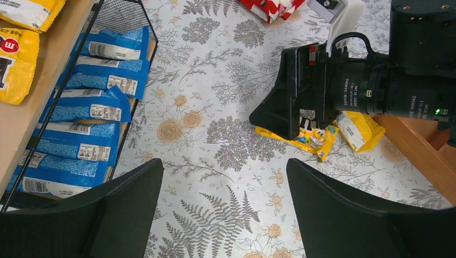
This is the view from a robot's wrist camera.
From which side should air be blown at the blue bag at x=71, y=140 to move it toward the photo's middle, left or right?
Left.
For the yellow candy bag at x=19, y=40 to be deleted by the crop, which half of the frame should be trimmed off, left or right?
Left.
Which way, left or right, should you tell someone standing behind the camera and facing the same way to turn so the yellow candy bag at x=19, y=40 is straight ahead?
Left.
